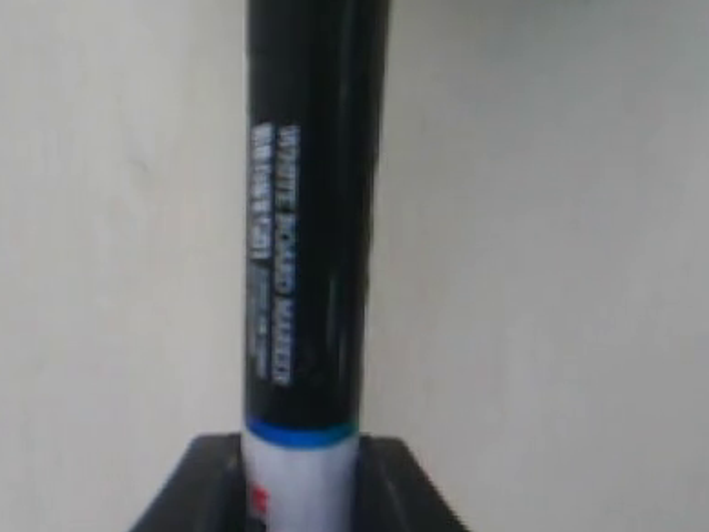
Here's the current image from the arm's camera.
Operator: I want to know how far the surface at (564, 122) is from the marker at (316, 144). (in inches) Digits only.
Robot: 2.4
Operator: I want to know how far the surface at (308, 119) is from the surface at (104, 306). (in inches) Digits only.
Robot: 3.0
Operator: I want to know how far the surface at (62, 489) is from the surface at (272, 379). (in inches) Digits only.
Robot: 3.2
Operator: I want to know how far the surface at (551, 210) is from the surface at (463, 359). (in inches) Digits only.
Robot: 1.1
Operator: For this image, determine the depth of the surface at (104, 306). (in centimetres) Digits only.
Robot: 15.0
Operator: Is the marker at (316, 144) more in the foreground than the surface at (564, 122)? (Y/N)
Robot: Y
